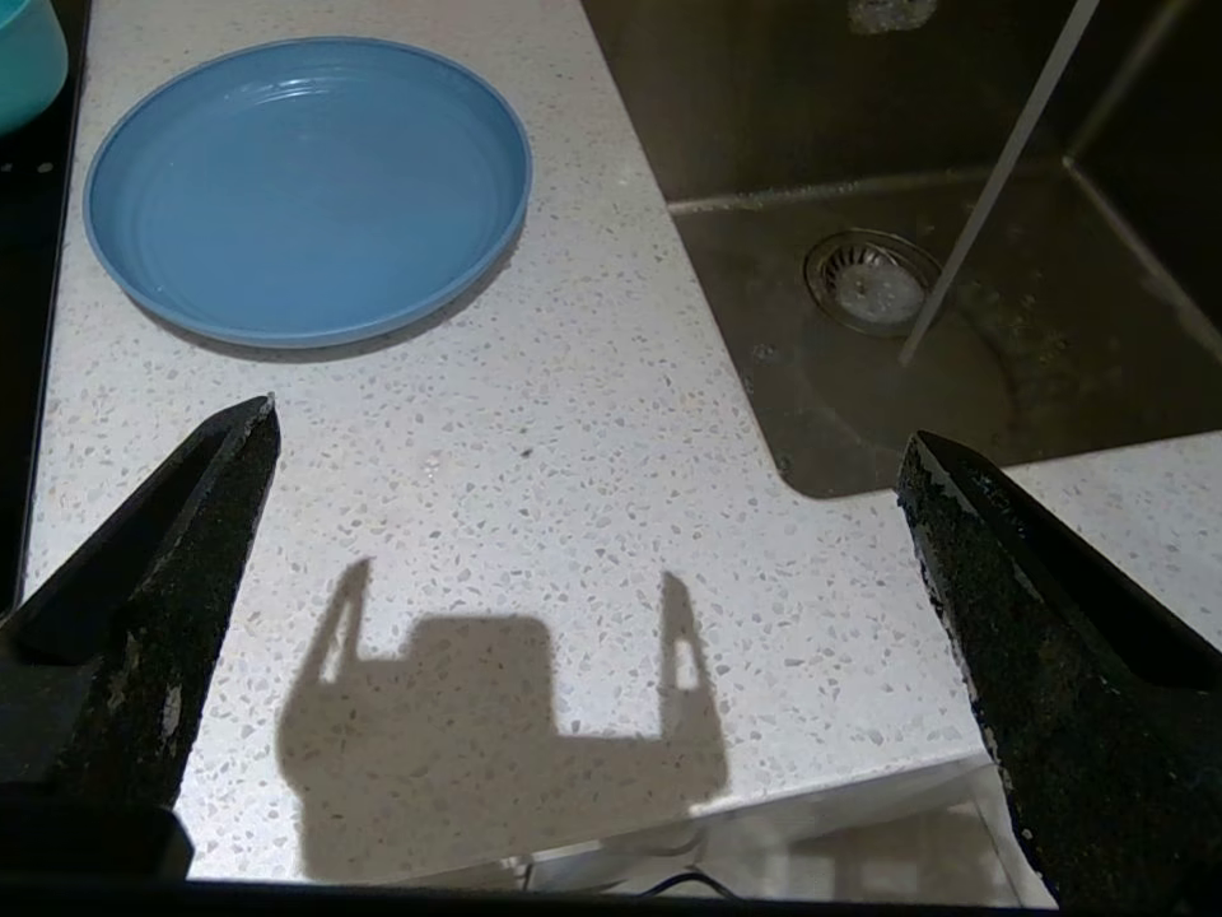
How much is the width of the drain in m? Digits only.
0.102
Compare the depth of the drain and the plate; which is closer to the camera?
plate
